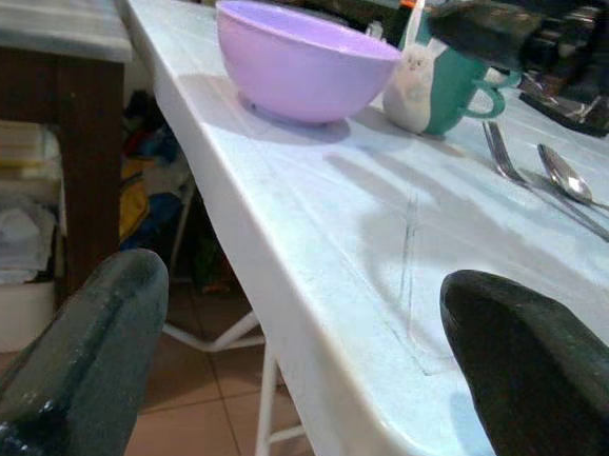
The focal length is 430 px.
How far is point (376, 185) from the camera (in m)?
0.27
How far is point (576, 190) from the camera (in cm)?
34.8
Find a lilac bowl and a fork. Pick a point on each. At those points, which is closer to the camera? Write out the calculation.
Lilac bowl: pixel (308, 68), depth ≈ 26.3 cm
Fork: pixel (507, 171), depth ≈ 35.5 cm
Depths: 26.3 < 35.5
Answer: lilac bowl
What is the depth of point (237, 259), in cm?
22.9
